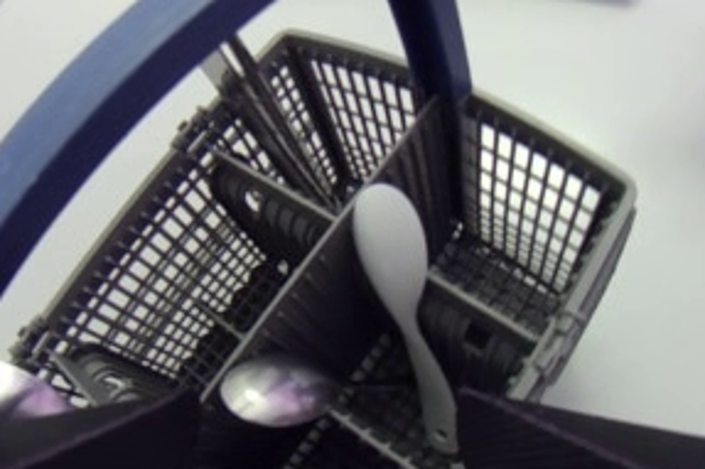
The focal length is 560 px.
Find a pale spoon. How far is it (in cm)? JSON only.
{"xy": [394, 271], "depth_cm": 16.6}
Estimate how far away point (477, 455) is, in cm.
9.2
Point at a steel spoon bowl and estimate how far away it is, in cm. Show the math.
Position in the image: (276, 386)
Edges: (219, 392), (335, 392)
Span in pixels = 335 - 219 = 116 px
True span ≈ 3.4 cm
Depth = focal length * true span / span in pixels = 560 * 3.4 / 116 = 16.4 cm
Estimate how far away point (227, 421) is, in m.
0.178
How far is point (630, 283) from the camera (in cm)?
25.2
